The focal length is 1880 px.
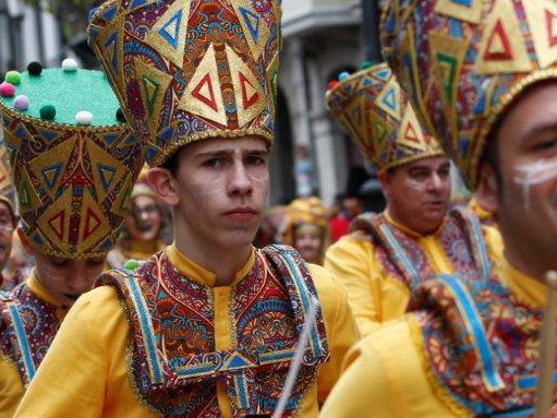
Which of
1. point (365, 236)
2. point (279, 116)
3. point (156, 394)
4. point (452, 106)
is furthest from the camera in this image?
point (279, 116)

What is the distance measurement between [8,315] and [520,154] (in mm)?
3098

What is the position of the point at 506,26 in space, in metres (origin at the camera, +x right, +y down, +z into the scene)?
(0.35, -0.28, 2.95)

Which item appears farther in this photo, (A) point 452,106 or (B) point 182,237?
(B) point 182,237

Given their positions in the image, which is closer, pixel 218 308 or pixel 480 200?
pixel 480 200

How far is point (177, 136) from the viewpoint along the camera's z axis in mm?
4291

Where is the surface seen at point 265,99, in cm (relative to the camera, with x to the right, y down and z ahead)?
(-3, -25, 437)

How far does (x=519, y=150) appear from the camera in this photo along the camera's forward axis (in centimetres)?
294

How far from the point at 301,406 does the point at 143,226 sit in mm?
7722

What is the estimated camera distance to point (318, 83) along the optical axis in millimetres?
28292

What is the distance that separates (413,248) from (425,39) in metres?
4.25

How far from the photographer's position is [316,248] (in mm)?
12036

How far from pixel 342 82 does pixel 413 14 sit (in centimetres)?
465

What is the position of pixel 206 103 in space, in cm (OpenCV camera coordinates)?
(-16, -24, 428)

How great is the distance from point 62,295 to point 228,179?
1587mm

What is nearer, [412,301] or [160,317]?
[412,301]

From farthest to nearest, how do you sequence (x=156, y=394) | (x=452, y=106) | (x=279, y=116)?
(x=279, y=116)
(x=156, y=394)
(x=452, y=106)

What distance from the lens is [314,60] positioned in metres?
28.3

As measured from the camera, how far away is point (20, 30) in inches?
1748

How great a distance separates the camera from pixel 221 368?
13.9ft

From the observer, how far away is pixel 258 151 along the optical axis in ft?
14.2

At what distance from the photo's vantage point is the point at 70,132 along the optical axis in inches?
217

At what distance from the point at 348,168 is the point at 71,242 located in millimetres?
22106
